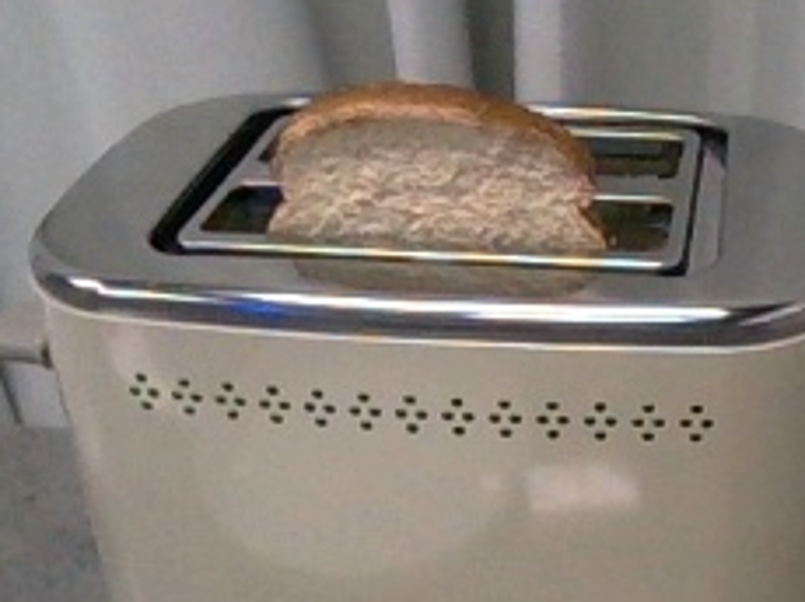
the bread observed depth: 39.0 cm
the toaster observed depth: 41.0 cm
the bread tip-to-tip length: 9.1 cm
